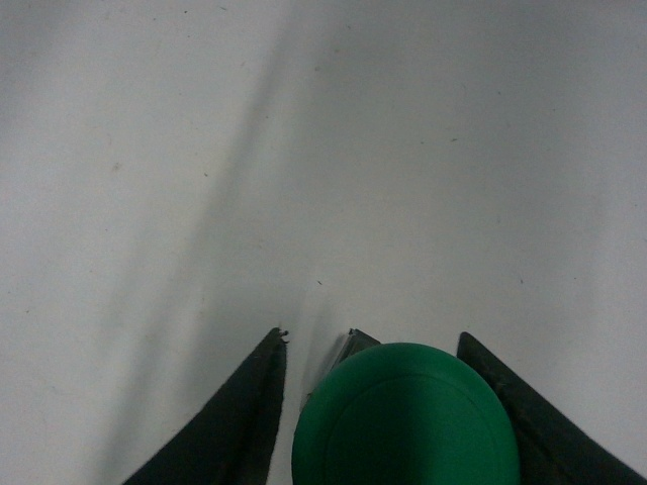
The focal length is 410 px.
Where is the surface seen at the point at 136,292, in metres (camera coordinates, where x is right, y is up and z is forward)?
(-0.068, -0.015, 0.141)

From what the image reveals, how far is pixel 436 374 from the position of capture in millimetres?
69

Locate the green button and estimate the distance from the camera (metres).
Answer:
(405, 419), 0.066 metres

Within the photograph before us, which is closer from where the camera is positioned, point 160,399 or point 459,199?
point 160,399

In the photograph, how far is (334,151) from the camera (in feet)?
0.522

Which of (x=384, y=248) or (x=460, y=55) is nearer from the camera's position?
(x=384, y=248)

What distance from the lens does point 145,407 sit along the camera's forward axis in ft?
0.434

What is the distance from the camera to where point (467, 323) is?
145 millimetres

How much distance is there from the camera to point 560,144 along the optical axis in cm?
16.6

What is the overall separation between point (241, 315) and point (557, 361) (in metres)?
0.114

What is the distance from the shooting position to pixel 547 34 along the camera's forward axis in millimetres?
179

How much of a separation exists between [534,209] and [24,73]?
207 millimetres

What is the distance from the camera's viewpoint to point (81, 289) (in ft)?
0.461

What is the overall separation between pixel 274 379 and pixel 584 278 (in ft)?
0.427

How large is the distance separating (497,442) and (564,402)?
0.093 metres

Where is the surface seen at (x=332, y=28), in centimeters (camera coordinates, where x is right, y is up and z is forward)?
(0.0, 9.5, 17.3)

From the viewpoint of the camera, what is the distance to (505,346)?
0.474ft
